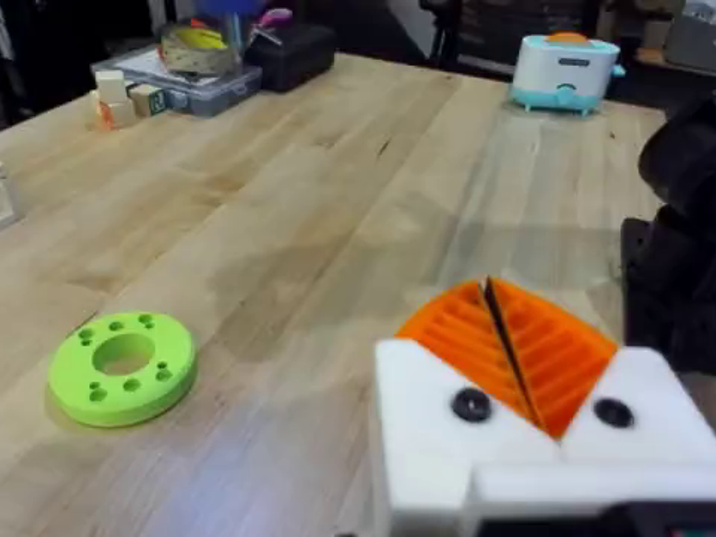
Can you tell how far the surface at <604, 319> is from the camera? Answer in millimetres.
439 millimetres.
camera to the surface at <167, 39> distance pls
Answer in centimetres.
72 centimetres.
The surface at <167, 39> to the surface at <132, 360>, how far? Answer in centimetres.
52 centimetres.
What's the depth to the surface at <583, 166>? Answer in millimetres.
665 millimetres.
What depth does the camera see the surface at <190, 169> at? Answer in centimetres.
59 centimetres.
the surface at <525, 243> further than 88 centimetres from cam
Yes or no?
No.
